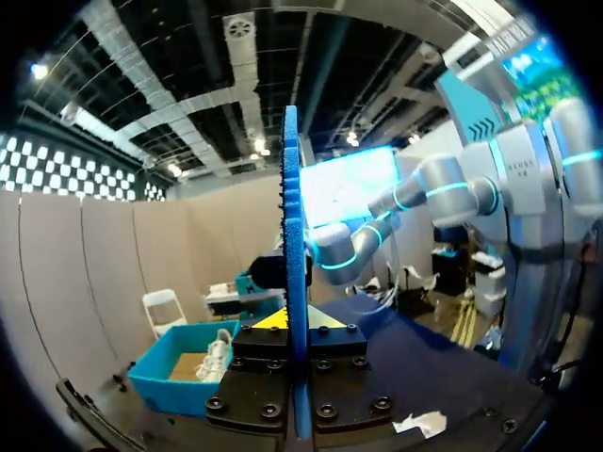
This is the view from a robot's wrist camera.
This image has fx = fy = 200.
**Question:** Where along the depth axis is point (380, 188), counting from the camera in metres?
**Answer:** 1.79

**Question:** Checking: how far is point (368, 276) from my camera right now in metres?
**Answer:** 2.22

**Question:** What's the distance from my viewpoint to point (197, 163) in metres?
**Answer:** 6.41

**Question:** what is distance of point (332, 307) to the camera
Answer in metres.
**Answer:** 0.99

